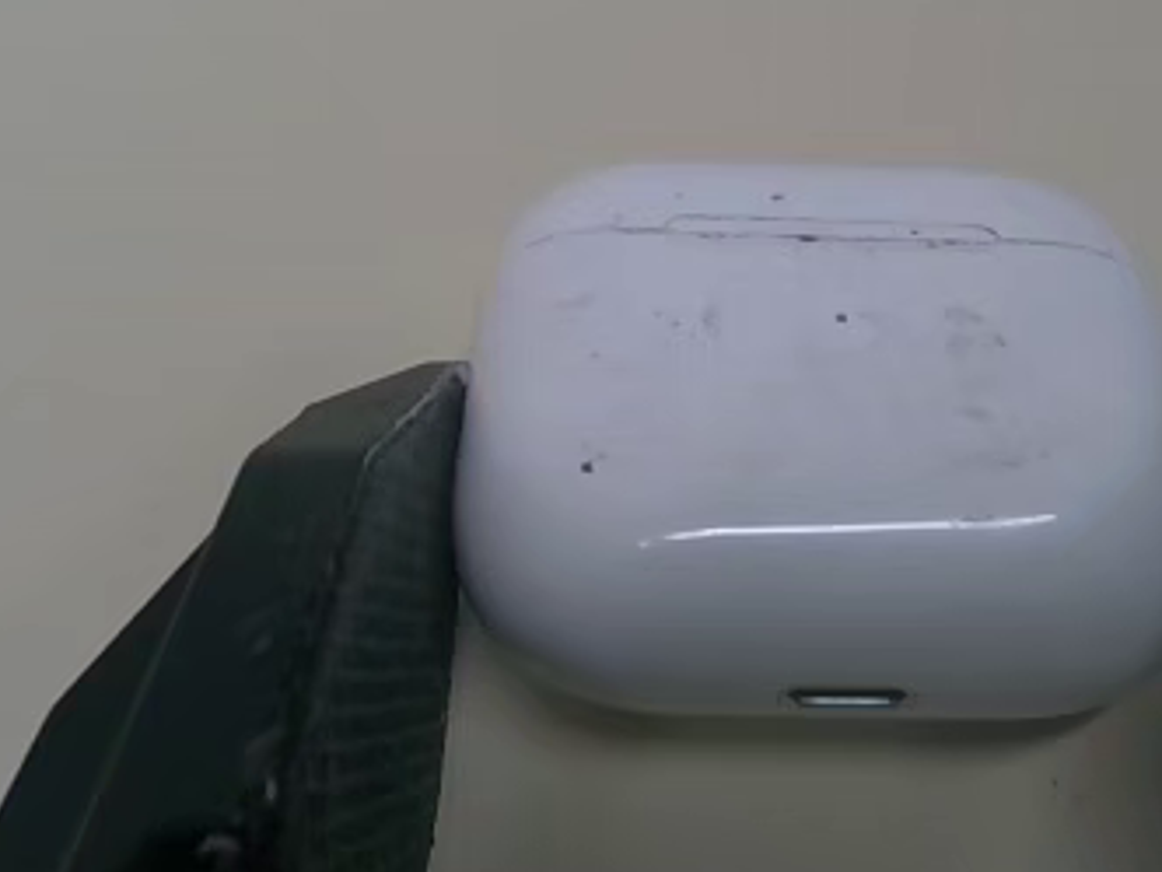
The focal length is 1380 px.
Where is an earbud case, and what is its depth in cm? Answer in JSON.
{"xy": [838, 446], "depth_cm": 8.6}
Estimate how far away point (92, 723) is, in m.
0.064
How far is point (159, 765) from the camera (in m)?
0.061
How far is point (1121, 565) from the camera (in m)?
0.084
